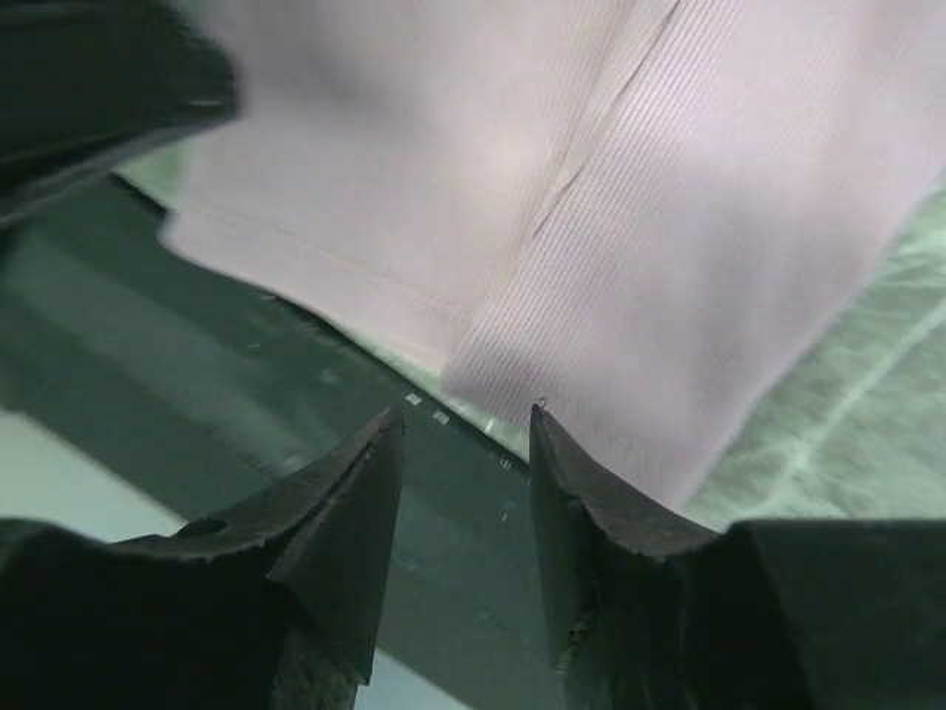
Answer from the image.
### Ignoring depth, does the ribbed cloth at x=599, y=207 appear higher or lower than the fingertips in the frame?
The ribbed cloth at x=599, y=207 is higher in the frame.

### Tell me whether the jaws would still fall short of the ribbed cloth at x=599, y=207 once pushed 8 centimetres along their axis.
No.

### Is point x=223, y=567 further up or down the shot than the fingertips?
In the shot, point x=223, y=567 appears further down.

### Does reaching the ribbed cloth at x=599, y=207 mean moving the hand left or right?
My answer: right.

